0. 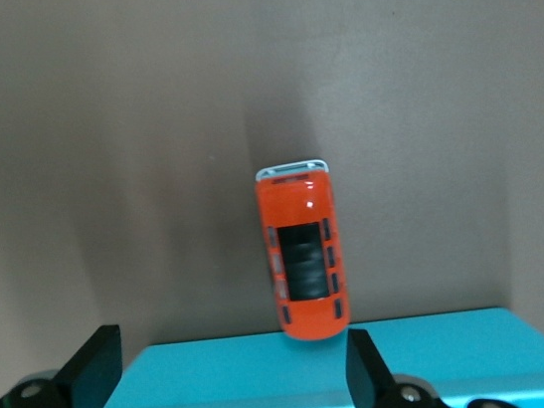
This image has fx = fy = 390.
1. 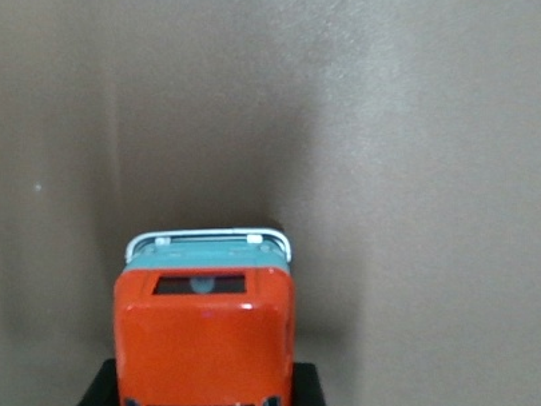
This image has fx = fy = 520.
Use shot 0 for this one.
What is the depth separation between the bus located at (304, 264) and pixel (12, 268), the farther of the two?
0.074 m
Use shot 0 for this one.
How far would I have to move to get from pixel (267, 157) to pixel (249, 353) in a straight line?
0.147 m
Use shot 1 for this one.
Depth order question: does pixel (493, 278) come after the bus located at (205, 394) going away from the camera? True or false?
true
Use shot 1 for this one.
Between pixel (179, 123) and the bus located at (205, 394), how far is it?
0.082 m
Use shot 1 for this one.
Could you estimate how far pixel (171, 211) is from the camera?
0.169 m
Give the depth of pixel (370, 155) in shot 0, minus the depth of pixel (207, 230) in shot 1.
0.118 m
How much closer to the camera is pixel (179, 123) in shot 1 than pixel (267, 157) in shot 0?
0.123 m
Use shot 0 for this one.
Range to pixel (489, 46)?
0.259 m
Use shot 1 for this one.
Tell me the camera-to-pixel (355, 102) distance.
0.165 m
